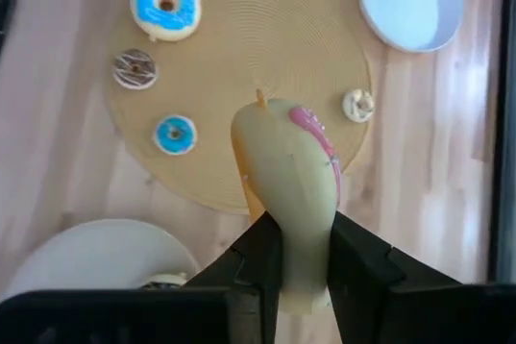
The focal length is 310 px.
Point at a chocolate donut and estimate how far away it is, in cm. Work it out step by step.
Position in the image: (136, 72)
Opposite edges: (135, 49), (135, 89)
Size in pixels = 89 - 49 = 40 px
True size ~ 4.9 cm
Depth = focal length * true size / size in pixels = 310 * 4.9 / 40 = 38.0 cm
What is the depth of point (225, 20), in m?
0.425
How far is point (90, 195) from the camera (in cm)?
36.1
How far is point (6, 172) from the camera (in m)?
0.340
